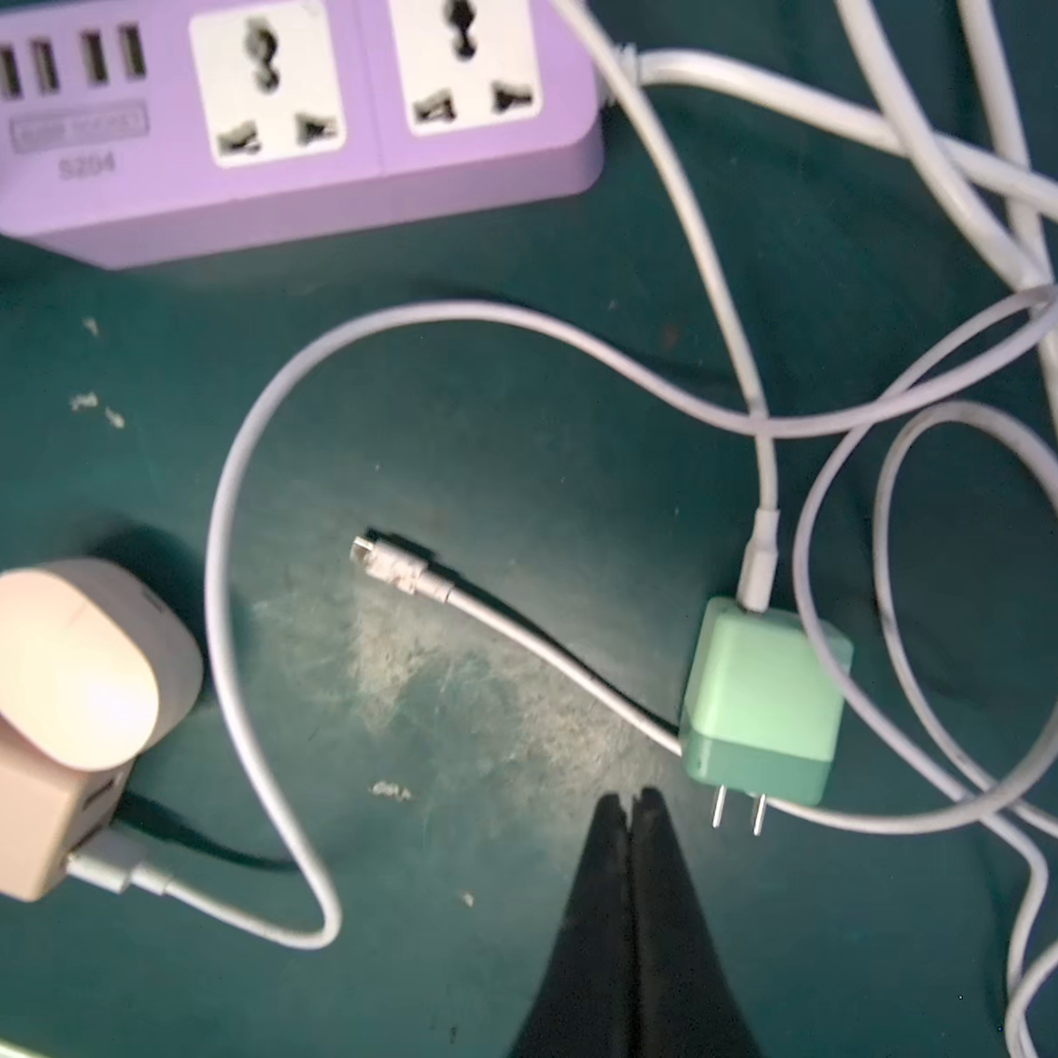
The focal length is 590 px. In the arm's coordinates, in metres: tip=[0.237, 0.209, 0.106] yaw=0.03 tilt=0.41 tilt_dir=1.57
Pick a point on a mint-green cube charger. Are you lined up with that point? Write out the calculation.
Mint-green cube charger: at (764, 707)
Where the gripper would land: (617, 646)
Offset right in the image ≈ 0.043 m
Offset up in the image ≈ -0.009 m
Image right, in the arm's axes = (cos(yaw), sin(yaw)) = (cos(0.03), sin(0.03)) = (1.000, 0.030)
Image up, in the arm's axes = (-sin(yaw), cos(yaw)) = (-0.030, 1.000)
Move = offset right × image right + offset up × image up = 0.043 × (1.000, 0.030) + (-0.009) × (-0.030, 1.000) = (0.043, -0.008) m
Goal = tip + move = (0.237, 0.209) + (0.043, -0.008) = (0.280, 0.201) m
Length of the move = √(0.043² + (-0.008)²) = 0.044 m
Lined up (within 0.02 m)? 0.044 ≥ 0.02, so no
